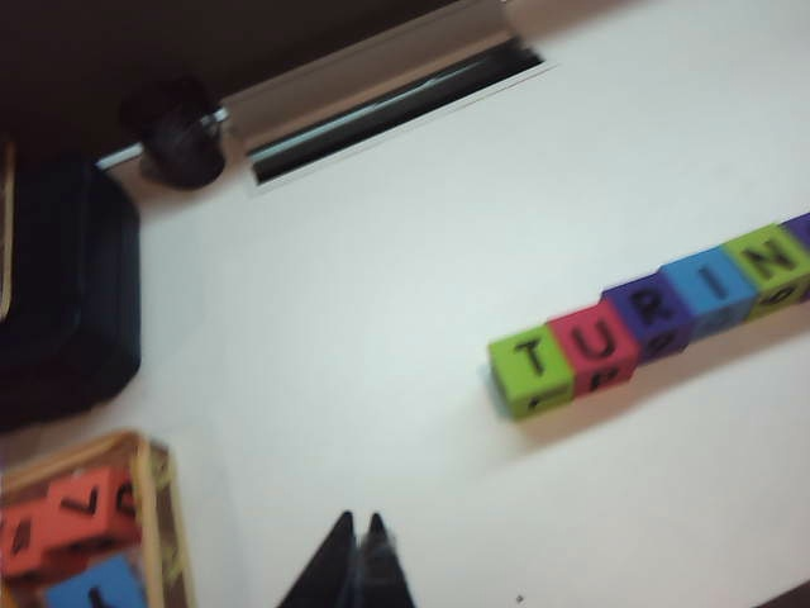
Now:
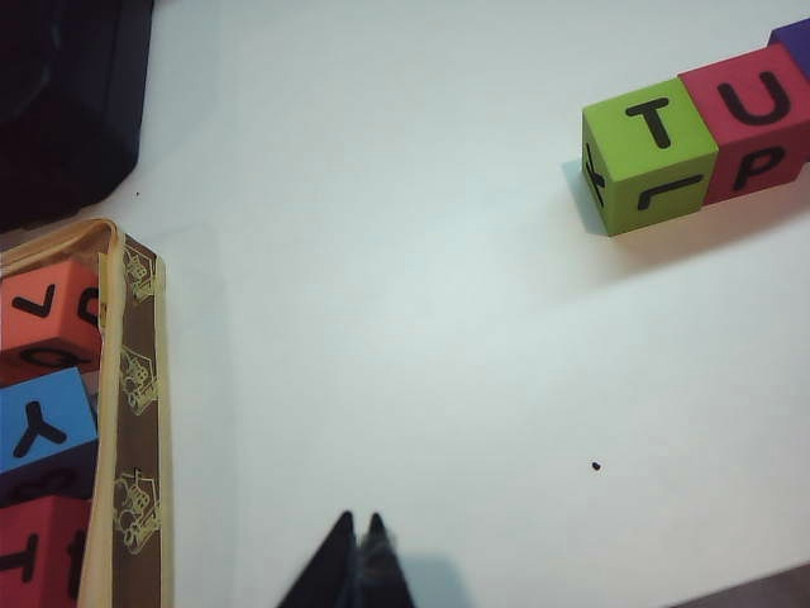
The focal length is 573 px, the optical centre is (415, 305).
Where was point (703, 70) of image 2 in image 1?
[561, 319]
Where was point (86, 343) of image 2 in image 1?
[125, 532]
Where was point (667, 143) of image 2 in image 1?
[542, 372]
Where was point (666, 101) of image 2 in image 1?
[539, 341]
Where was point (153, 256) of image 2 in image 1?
[166, 449]
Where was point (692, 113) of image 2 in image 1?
[557, 349]
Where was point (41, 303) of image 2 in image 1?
[87, 502]
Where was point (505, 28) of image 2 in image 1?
[430, 256]
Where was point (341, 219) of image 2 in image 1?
[317, 411]
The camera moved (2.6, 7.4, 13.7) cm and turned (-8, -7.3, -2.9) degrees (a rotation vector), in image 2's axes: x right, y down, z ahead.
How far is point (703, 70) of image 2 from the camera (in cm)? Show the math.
Same point in image 1: (561, 319)
Lens distortion: small
With the camera's turn undone = (561, 319) rotated by (8, 7.3, 2.9) degrees = (644, 247)
Parallax in y = 247 - 70 = 177 px
Pixels from centre = 247 - 305 = -58 px
Depth = (focal length * move down - pixels from centre * move ahead) / parallax = (573 * 7.4 - (-58) * 13.7) / 177 = (4240.2 - (-794.6)) / 177 = 5034.8 / 177 = 28.4 cm
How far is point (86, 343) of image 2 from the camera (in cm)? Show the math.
Same point in image 1: (125, 532)
Lens distortion: small
With the camera's turn undone = (125, 532) rotated by (8, 7.3, 2.9) degrees = (213, 423)
Parallax in x = 213 - 86 = 127 px
Pixels from centre = 213 - 415 = -202 px
Depth = (focal length * move right - pixels from centre * move ahead) / parallax = (573 * 2.6 - (-202) * 13.7) / 127 = (1489.8 - (-2767.4)) / 127 = 4257.2 / 127 = 33.5 cm
